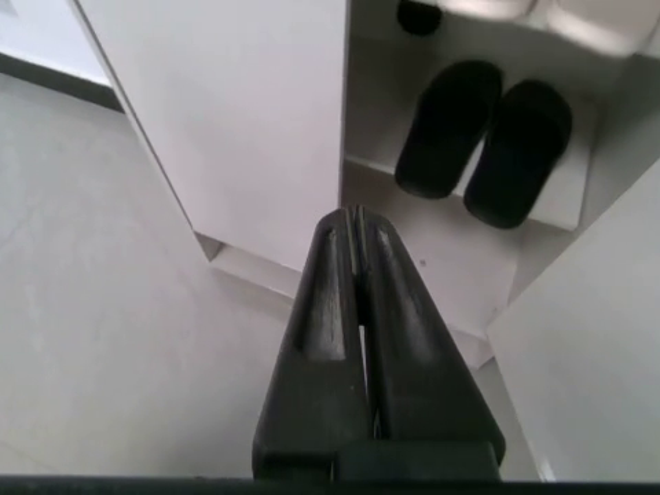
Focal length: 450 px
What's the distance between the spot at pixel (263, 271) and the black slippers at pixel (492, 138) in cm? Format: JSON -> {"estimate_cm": 44.7}
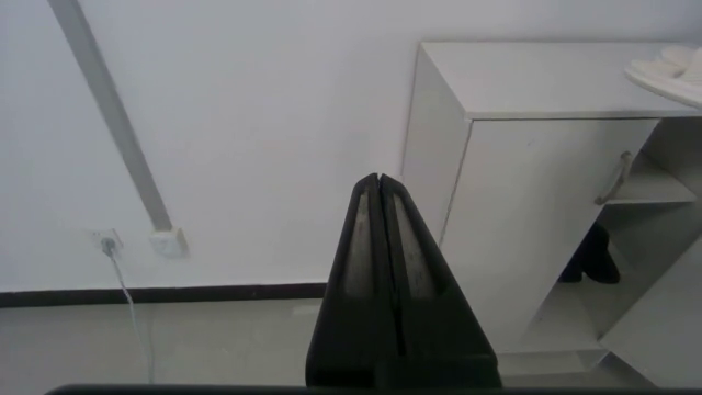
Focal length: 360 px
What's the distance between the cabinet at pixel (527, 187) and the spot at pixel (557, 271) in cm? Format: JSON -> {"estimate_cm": 22.8}
